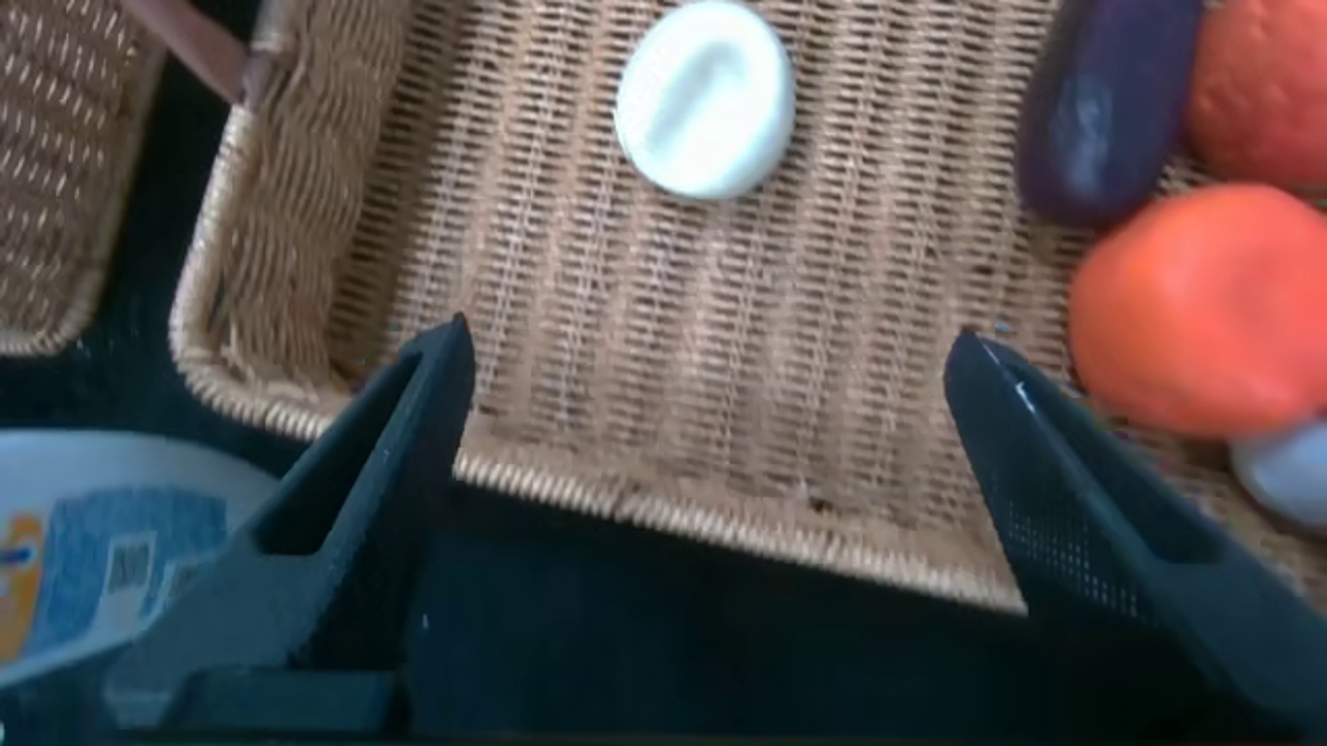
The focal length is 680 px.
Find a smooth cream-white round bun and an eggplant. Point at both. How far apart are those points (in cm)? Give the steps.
Smooth cream-white round bun: at (701, 117), depth ≈ 21.8 cm
Eggplant: at (1108, 90), depth ≈ 19.8 cm
Gap in the image plane ≈ 11.9 cm
Depth gap = 21.8 − 19.8 = 2.0 cm
Total distance = √(gap in the image plane² + depth gap²) = √(11.9² + 2.0²) = 12.1 cm
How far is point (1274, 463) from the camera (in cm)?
20.7
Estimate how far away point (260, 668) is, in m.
0.064
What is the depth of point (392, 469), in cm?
9.0
